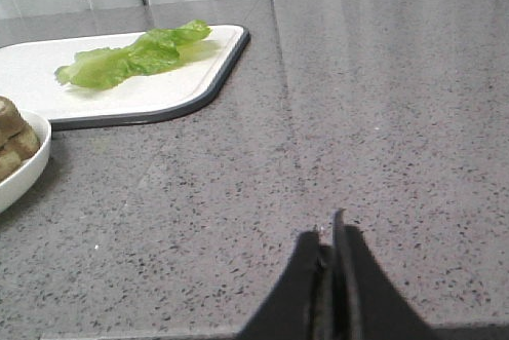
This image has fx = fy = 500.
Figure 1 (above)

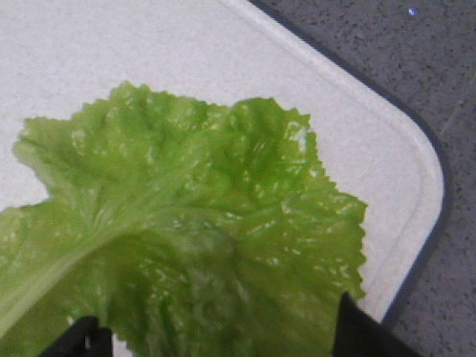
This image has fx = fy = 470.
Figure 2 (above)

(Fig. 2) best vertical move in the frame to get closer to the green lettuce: up
